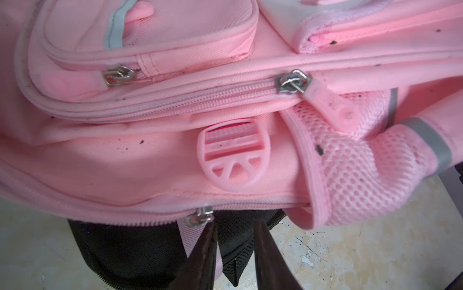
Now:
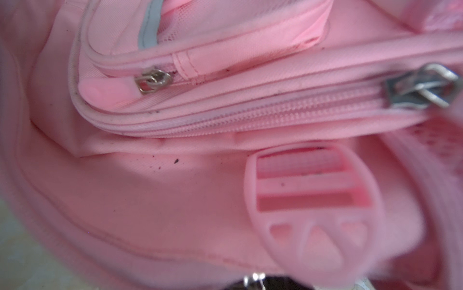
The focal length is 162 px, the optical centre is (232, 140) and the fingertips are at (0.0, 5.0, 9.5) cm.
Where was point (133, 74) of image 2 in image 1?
[99, 69]
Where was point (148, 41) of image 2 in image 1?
[113, 43]
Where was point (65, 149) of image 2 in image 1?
[18, 140]
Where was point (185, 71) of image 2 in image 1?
[147, 69]
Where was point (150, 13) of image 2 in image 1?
[114, 21]
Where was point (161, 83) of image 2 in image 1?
[126, 77]
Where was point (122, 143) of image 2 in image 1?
[87, 129]
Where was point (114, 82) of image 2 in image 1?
[81, 74]
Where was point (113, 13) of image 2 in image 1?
[72, 16]
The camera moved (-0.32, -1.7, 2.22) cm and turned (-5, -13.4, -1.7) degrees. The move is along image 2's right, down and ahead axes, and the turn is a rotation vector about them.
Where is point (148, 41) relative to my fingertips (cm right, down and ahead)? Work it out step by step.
In image 1: (113, 43)
Lens distortion: small
With the camera's turn undone = (113, 43) rotated by (5, 13.4, 1.7) degrees = (162, 34)
Disparity in x = 162 − 148 = 14 px
Pixels from centre = 162 − 232 = -70 px
Depth = (focal length × move right − pixels from centre × move ahead) / disparity = (162 × (-0.32) − (-70) × 2.22) / 14 = (-51.84 − (-155.4)) / 14 = 103.56 / 14 = 7.4 cm
Right of the camera ≈ -3.9 cm
Down from the camera ≈ -4.2 cm
Offset = (right, down, depth) − fingertips = (-3.9, -4.2, 7.4) − (0.0, 5.0, 9.5) = (-3.9, -9.2, -2.1) cm
Between the fingers? no
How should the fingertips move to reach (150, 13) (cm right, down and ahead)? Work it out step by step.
In image 1: (114, 21)
Lens distortion: small
With the camera's turn undone = (114, 21) rotated by (5, 13.4, 1.7) degrees = (162, 12)
Disparity in x = 162 − 150 = 12 px
Pixels from centre = 162 − 232 = -70 px
Depth = (focal length × move right − pixels from centre × move ahead) / disparity = (162 × (-0.32) − (-70) × 2.22) / 12 = (-51.84 − (-155.4)) / 12 = 103.56 / 12 = 8.6 cm
Right of the camera ≈ -4.4 cm
Down from the camera ≈ -6.3 cm
Offset = (right, down, depth) − fingertips = (-4.4, -6.3, 8.6) − (0.0, 5.0, 9.5) = (-4.4, -11.3, -0.9) cm
Between the fingers? no
